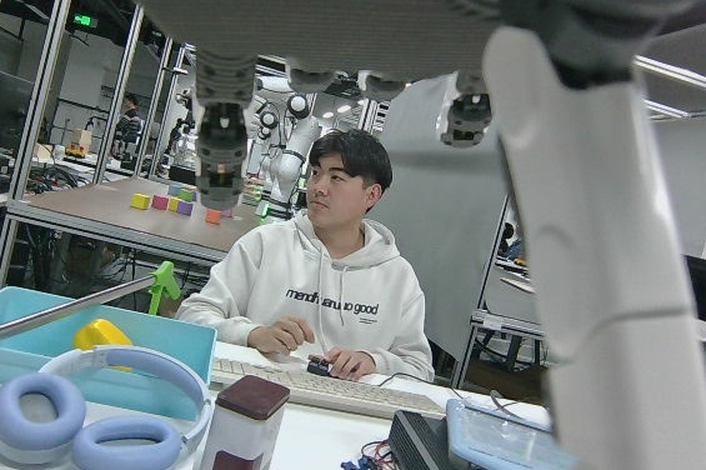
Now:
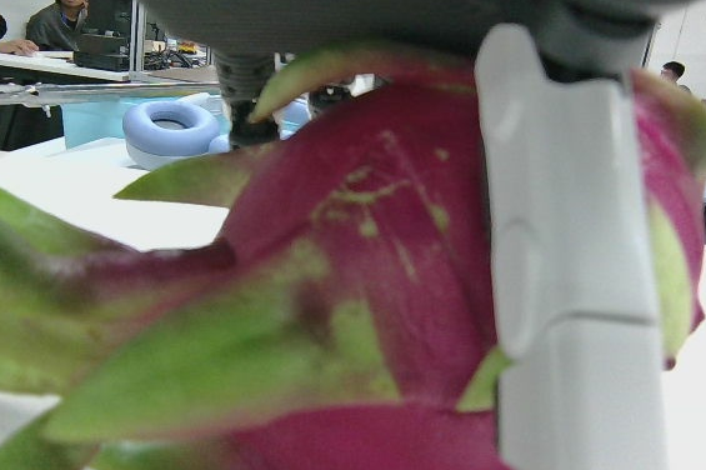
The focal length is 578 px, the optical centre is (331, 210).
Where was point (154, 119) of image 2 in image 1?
[23, 395]
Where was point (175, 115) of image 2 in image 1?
[44, 390]
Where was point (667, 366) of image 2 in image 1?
out of view
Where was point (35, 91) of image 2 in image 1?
out of view
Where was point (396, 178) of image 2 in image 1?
out of view
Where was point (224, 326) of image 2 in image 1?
out of view
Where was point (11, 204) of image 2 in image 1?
out of view
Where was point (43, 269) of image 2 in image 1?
out of view
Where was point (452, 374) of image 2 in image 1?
out of view
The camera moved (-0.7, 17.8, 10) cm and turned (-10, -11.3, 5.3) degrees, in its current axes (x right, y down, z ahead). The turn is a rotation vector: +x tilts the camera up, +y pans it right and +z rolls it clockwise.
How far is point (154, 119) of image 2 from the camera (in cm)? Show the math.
In image 1: (23, 395)
Lens distortion: small
Corrected for the turn = (23, 395) rotated by (10, 11.3, -5.3) degrees = (178, 298)
Disparity in y = 298 - 119 = 179 px
Pixels from centre = 298 - 210 = 88 px
Depth = (focal length * move down - pixels from centre * move ahead) / disparity = (578 * 17.8 - 88 * 10) / 179 = (10288.4 - 880) / 179 = 9408.4 / 179 = 52.6 cm
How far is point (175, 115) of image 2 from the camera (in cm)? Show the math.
In image 1: (44, 390)
Lens distortion: small
Corrected for the turn = (44, 390) rotated by (10, 11.3, -5.3) degrees = (194, 293)
Disparity in y = 293 - 115 = 178 px
Pixels from centre = 293 - 210 = 83 px
Depth = (focal length * move down - pixels from centre * move ahead) / disparity = (578 * 17.8 - 83 * 10) / 178 = (10288.4 - 830) / 178 = 9458.4 / 178 = 53.1 cm
